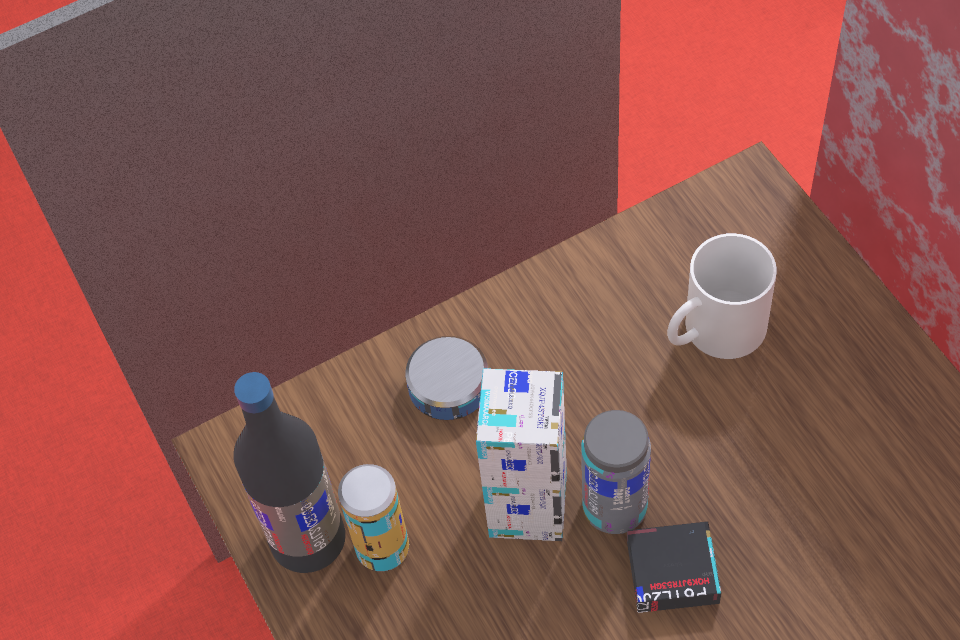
Work out how much farther the mug near (730, 281) lies from the camera than the bottle near (286, 481) does.
about 0.9 feet
Work out how much farther point (87, 390) lies from the camera than the box near (522, 453) does.
about 4.5 feet
hey which is further back, point (542, 460) or point (574, 417)
point (574, 417)
Need depth of the can near (374, 517) from the camera.
about 4.8 feet
How far away from the viewer does point (711, 543) sit?
about 5.1 feet
Tell me the distance from the viewpoint to point (326, 505).
about 4.9 feet
Depth estimate for point (434, 391), please.
about 5.4 feet
